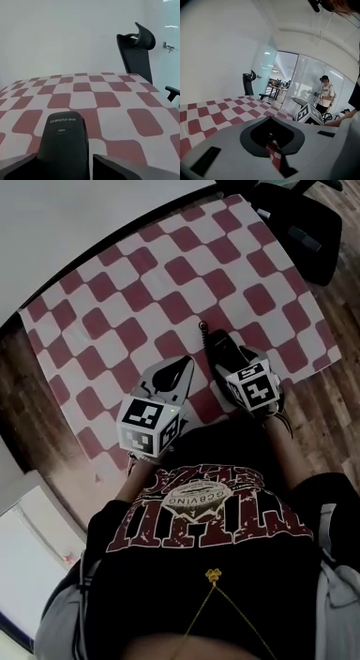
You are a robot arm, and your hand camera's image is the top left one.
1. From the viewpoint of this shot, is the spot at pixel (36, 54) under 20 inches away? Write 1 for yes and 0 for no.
0
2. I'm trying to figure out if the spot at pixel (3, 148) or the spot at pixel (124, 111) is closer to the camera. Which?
spot at pixel (3, 148)
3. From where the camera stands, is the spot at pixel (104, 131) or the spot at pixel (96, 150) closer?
spot at pixel (96, 150)
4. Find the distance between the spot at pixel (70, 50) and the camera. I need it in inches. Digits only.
36.8
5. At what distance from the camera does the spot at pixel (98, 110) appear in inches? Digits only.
8.4
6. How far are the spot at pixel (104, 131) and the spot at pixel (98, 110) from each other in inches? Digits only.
2.5
